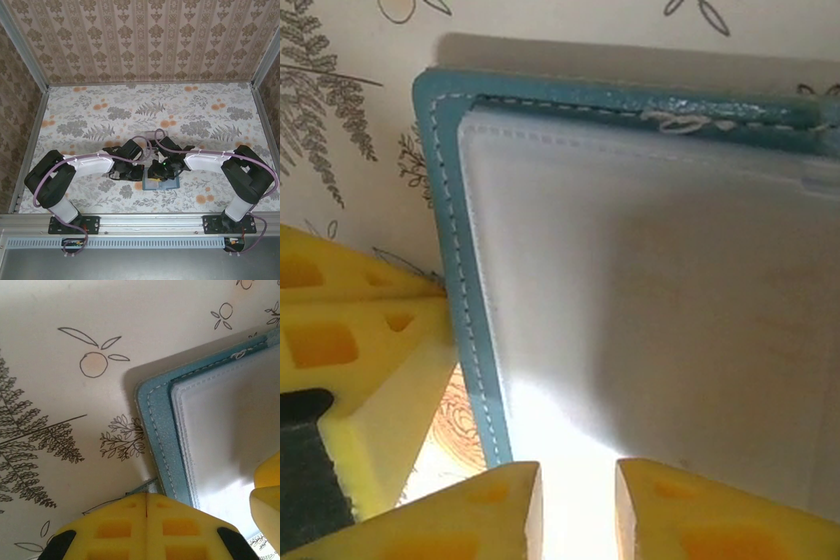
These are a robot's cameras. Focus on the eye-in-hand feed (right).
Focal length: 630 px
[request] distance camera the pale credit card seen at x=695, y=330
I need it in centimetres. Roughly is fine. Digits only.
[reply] 8
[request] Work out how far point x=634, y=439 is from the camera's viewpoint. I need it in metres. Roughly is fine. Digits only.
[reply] 0.10
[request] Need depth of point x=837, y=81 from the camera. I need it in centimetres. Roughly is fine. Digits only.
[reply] 6
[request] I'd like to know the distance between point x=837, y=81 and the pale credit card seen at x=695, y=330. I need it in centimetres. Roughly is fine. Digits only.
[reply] 4
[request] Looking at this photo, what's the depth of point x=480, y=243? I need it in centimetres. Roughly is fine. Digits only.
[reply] 10
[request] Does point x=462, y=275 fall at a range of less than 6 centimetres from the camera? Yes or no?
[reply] no
